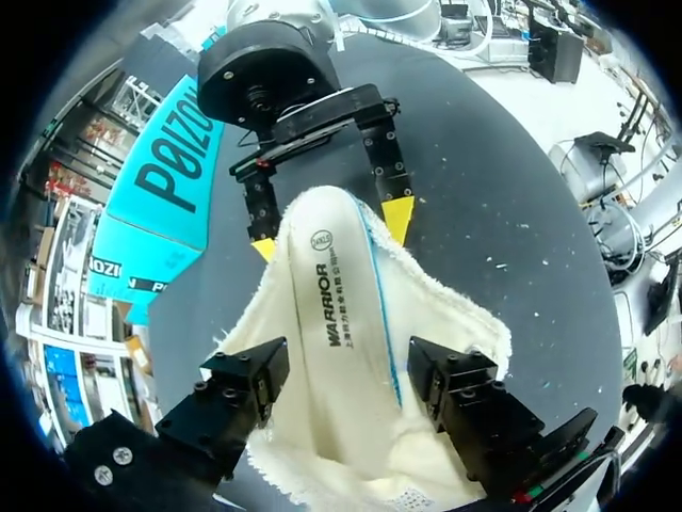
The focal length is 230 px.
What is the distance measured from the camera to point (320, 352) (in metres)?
0.111

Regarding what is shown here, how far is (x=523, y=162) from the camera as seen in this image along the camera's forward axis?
5.21 inches

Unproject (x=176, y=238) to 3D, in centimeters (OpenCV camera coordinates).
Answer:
(-20.6, -2.9, 21.4)

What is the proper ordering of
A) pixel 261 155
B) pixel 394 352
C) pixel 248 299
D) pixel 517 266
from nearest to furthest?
1. pixel 394 352
2. pixel 517 266
3. pixel 261 155
4. pixel 248 299

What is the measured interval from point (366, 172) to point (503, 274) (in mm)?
139

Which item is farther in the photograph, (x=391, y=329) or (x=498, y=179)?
(x=498, y=179)

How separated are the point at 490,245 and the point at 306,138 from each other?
147 millimetres

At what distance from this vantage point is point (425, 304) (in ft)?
0.341

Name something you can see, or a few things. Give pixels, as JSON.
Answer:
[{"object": "open shoe", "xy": [460, 338]}]

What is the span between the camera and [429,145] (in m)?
0.170

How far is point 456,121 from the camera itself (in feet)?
0.541

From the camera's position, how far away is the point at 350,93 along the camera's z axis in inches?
4.27

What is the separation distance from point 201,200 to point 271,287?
0.824 ft

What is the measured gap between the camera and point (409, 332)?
0.103 m

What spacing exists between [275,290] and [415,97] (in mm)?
237

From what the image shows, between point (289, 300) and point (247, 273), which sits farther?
point (247, 273)

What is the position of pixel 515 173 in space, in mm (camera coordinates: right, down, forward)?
(136, -72, 135)

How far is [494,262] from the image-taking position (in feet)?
0.427
